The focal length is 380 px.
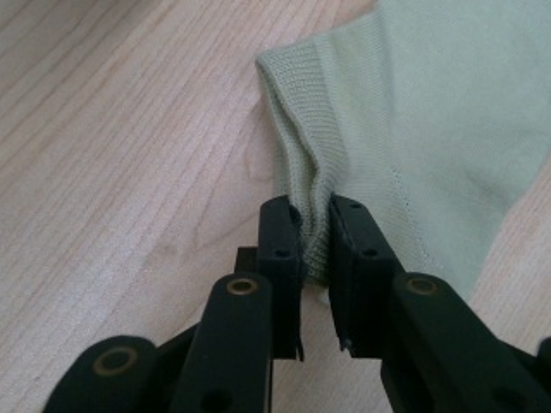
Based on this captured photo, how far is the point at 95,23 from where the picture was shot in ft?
0.399

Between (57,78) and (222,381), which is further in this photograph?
(57,78)

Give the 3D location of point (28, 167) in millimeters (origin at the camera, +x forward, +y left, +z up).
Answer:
(114, 76, 12)

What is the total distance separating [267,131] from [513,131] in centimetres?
7.5

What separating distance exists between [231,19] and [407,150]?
7.4 cm

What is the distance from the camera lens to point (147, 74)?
0.399ft

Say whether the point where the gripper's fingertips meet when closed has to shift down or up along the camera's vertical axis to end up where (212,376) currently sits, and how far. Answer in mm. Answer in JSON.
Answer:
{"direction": "down", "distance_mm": 16}

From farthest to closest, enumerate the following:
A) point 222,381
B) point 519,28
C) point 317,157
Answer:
point 519,28, point 317,157, point 222,381

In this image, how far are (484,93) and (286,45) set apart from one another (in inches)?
2.46

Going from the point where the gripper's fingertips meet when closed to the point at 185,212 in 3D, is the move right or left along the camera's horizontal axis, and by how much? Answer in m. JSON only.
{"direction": "left", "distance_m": 0.037}

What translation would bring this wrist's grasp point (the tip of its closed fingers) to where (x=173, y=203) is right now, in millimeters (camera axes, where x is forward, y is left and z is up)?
(4, 41, 8)

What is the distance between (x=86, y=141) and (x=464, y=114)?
4.57 inches

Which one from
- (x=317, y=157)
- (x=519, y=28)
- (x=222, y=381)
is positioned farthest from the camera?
(x=519, y=28)

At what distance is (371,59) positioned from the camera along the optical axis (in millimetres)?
109

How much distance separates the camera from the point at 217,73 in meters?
0.124

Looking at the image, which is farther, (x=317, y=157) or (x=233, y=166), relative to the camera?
(x=233, y=166)

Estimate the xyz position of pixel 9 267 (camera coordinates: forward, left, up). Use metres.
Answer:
(0.110, 0.080, -0.018)

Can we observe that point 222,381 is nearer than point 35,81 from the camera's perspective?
Yes

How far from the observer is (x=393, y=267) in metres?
0.075

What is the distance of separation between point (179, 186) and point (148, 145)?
0.055 ft

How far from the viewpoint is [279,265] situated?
0.076m

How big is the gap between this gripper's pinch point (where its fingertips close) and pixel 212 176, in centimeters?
3.4

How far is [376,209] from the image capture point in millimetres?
102

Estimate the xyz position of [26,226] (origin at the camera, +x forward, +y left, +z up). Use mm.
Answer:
(112, 76, -6)

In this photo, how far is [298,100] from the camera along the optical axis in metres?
0.100

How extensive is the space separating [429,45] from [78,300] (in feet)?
0.432

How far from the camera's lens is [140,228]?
116 mm
